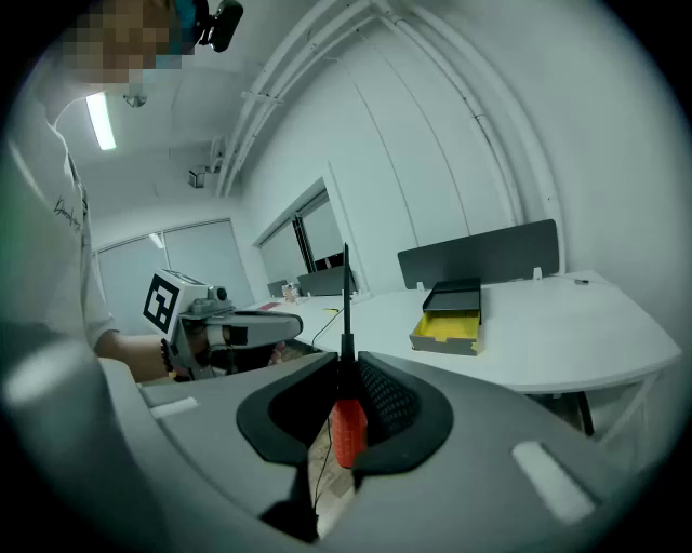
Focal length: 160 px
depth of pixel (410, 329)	574 mm.
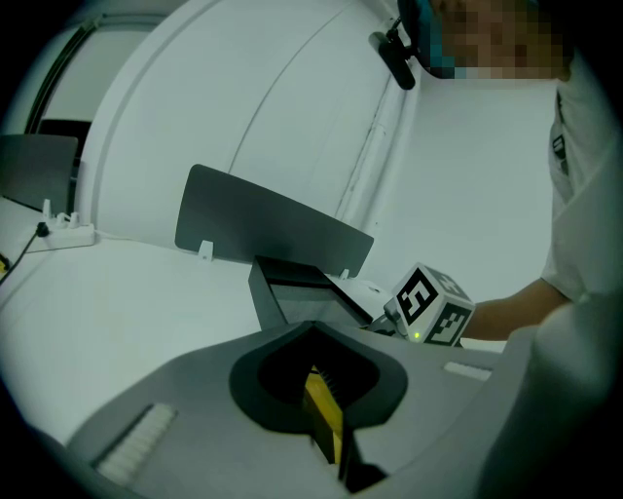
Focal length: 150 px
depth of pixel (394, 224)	828 mm.
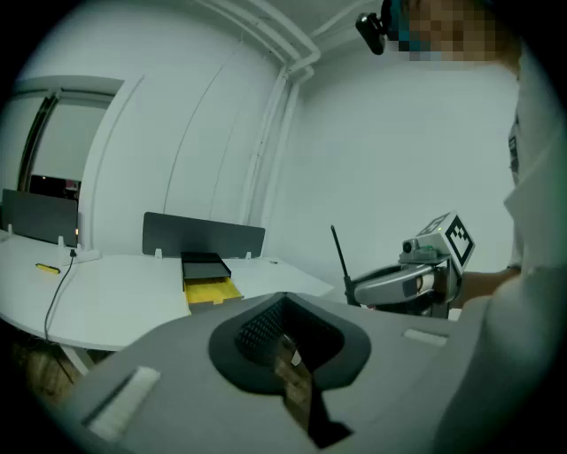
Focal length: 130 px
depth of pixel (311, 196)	1060 mm.
